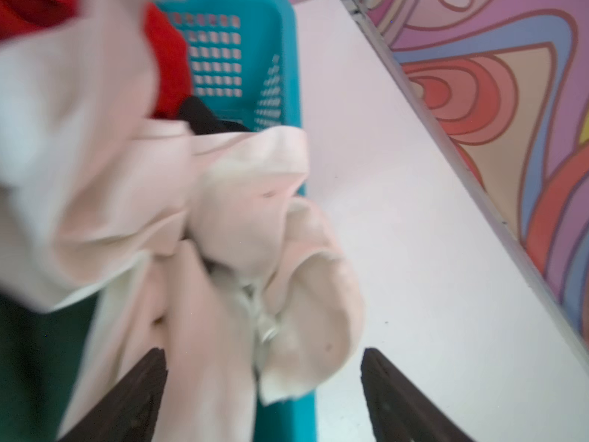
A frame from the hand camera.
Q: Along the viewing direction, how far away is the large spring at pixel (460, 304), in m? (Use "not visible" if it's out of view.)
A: not visible
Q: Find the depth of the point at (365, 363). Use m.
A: about 0.097 m
